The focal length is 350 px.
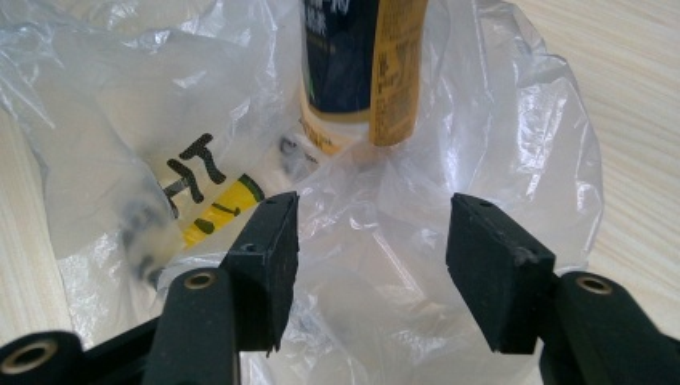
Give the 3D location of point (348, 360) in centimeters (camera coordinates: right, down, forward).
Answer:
(0.3, 6.0, 12.3)

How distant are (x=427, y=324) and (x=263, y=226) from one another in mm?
84

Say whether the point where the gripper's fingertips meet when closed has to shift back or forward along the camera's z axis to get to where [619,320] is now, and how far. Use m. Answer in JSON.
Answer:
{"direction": "back", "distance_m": 0.060}

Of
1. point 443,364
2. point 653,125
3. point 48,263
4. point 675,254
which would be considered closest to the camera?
point 443,364

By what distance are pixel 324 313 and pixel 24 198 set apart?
8.72 inches

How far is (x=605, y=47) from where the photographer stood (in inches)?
10.41

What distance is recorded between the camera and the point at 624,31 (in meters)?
0.274

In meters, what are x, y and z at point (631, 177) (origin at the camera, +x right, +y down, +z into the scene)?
(0.171, -0.009, 0.203)

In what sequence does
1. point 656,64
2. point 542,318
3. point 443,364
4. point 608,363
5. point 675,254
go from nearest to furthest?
point 608,363
point 542,318
point 443,364
point 675,254
point 656,64

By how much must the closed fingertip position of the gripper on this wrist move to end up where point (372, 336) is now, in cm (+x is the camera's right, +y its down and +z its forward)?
(0.3, 4.7, 1.6)

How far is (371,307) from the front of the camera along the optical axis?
13.8 cm

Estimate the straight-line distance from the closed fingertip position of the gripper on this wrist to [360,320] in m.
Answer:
0.048

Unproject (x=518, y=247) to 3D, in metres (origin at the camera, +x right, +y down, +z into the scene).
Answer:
(0.034, 0.011, 0.066)

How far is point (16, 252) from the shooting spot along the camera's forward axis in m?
0.204

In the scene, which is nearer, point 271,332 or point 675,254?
point 271,332

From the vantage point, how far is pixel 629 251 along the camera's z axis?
180 mm

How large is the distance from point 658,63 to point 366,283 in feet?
0.905

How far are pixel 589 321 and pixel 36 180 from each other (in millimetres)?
302

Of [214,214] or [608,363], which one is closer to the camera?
[608,363]

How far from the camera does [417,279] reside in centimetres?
15.1

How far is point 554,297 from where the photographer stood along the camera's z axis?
0.207 feet

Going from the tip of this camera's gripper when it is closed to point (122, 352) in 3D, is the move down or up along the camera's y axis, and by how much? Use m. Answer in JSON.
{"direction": "down", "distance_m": 0.020}

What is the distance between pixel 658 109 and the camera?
22.9cm

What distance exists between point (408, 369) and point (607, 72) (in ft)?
0.851

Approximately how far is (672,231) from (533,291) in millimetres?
185

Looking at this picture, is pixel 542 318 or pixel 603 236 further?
pixel 603 236

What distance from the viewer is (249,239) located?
76 mm
